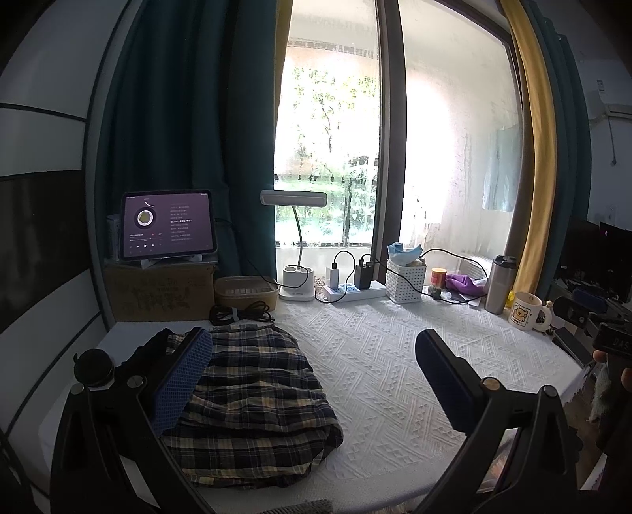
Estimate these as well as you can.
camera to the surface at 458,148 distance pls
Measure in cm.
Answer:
Around 72.2 cm.
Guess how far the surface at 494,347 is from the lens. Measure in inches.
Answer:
Around 17.2 in.
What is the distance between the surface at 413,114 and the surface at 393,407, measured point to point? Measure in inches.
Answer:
Around 32.6 in.
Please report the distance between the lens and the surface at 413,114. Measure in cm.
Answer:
Around 66.2 cm.
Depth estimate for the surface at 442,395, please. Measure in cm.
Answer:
Around 7.4 cm.
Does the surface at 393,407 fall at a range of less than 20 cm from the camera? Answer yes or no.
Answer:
No.
